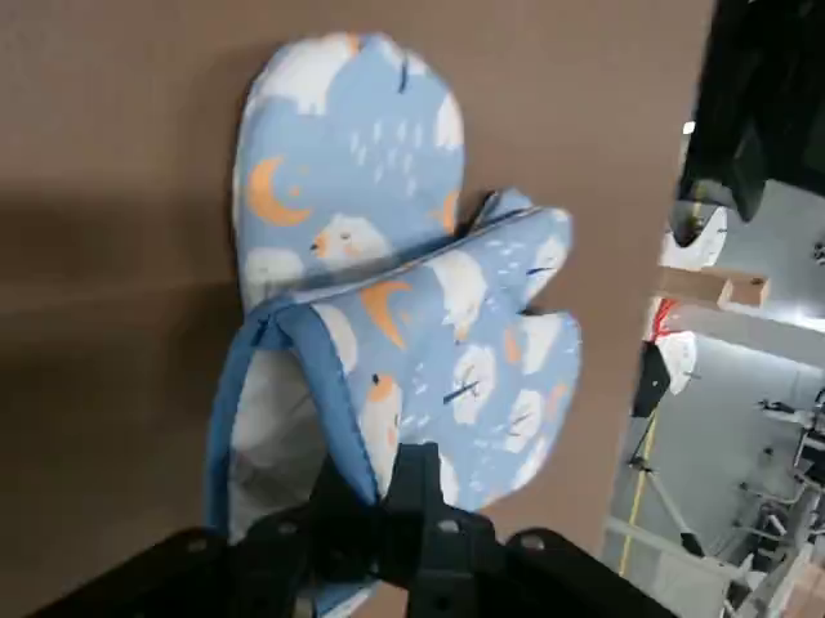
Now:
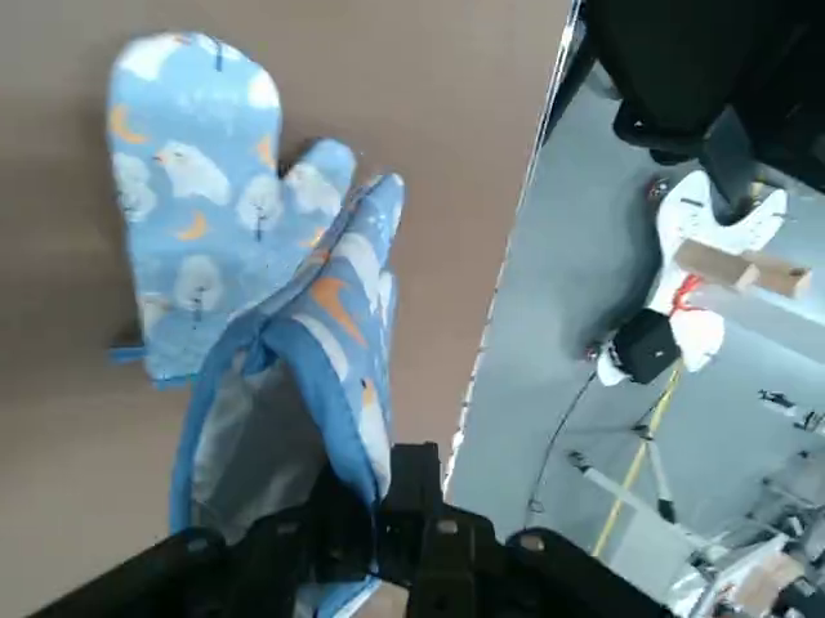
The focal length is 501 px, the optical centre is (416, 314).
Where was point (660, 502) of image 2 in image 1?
[682, 536]
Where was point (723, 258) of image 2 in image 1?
[697, 278]
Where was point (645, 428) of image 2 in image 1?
[640, 460]
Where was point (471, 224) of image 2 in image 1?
[623, 281]
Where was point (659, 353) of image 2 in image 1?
[655, 382]
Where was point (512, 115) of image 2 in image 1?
[661, 141]
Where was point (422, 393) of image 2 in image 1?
[573, 505]
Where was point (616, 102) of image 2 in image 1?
hidden
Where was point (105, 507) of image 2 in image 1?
out of view
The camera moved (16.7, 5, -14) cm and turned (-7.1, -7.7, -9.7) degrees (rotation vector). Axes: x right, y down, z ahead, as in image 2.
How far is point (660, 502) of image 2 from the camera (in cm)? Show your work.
Match in image 1: (682, 536)
Lens distortion: small
With the camera's turn undone = (682, 536) rotated by (7.1, 7.7, 9.7) degrees = (719, 527)
Disparity in x = 719 - 660 = 59 px
Pixels from centre = 719 - 416 = 303 px
Depth = (focal length * move right - pixels from centre * move ahead) / disparity = (501 * 16.7 - 303 * (-14)) / 59 = (8366.7 - (-4242)) / 59 = 12608.7 / 59 = 213.7 cm
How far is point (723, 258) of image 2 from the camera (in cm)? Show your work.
Match in image 1: (697, 278)
Lens distortion: small
With the camera's turn undone = (697, 278) rotated by (7.1, 7.7, 9.7) degrees = (805, 268)
Disparity in x = 805 - 723 = 82 px
Pixels from centre = 805 - 416 = 389 px
Depth = (focal length * move right - pixels from centre * move ahead) / disparity = (501 * 16.7 - 389 * (-14)) / 82 = (8366.7 - (-5446)) / 82 = 13812.7 / 82 = 168.4 cm
